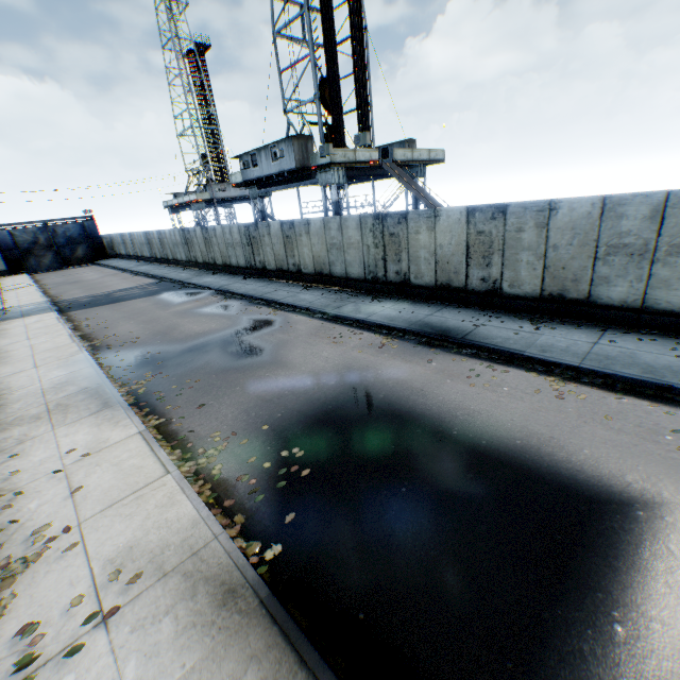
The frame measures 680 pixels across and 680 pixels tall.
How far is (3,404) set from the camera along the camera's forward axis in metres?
9.28

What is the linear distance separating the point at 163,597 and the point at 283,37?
3271cm

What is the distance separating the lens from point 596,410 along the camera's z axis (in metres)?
6.54

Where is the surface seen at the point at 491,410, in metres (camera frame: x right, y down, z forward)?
(3.08, 1.44, 6.91)

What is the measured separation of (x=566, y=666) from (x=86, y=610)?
5160mm

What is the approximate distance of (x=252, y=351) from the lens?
37.1 feet

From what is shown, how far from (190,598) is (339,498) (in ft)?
7.39

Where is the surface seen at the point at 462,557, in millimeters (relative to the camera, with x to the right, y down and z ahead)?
(1534, 2716, 4250)

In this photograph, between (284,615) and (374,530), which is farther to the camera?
(374,530)

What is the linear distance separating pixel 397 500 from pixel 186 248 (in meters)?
30.8

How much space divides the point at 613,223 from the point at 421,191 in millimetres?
16506

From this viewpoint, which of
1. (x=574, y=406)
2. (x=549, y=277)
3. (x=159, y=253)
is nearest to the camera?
(x=574, y=406)

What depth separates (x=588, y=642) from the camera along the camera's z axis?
335 centimetres

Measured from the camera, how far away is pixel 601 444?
18.8 ft

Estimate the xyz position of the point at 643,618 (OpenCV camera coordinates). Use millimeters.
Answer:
(3095, 2845, 3469)

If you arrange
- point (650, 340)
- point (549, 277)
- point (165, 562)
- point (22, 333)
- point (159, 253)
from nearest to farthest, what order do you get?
1. point (165, 562)
2. point (650, 340)
3. point (549, 277)
4. point (22, 333)
5. point (159, 253)

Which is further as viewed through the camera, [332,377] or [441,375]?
[332,377]

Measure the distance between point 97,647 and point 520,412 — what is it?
281 inches

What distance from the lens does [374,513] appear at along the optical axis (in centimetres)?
498

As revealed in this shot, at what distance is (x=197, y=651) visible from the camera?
347 centimetres

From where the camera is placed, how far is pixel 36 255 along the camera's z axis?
44.8 m

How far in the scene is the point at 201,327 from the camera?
1436 centimetres

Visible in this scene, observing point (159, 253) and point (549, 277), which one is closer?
point (549, 277)
